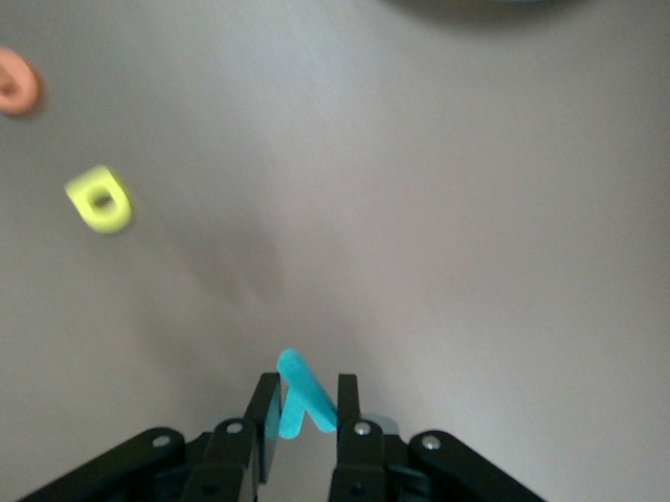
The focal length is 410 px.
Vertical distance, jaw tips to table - 62 mm
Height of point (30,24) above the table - 0 mm
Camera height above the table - 215 mm
